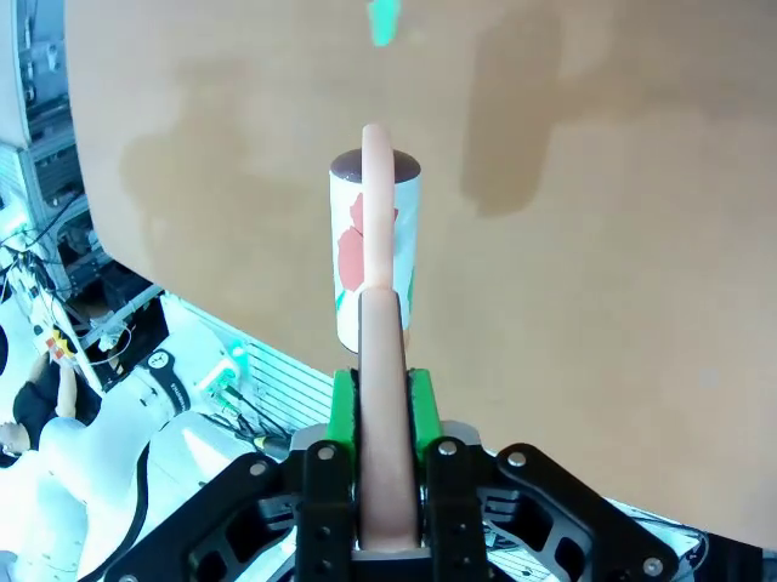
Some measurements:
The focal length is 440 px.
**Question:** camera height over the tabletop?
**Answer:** About 0.291 m

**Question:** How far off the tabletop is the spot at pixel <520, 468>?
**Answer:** About 0.220 m

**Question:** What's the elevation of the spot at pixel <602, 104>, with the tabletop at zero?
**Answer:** About 0.000 m

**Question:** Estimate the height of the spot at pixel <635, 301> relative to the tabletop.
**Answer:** About 0.000 m

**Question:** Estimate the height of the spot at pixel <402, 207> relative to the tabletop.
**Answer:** About 0.139 m

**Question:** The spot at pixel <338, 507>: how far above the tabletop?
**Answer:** About 0.254 m

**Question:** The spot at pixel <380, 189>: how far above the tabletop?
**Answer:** About 0.153 m

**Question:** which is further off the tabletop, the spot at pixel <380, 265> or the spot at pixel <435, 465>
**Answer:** The spot at pixel <435, 465>

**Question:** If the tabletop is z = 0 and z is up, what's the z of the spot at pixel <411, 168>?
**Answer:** About 0.125 m

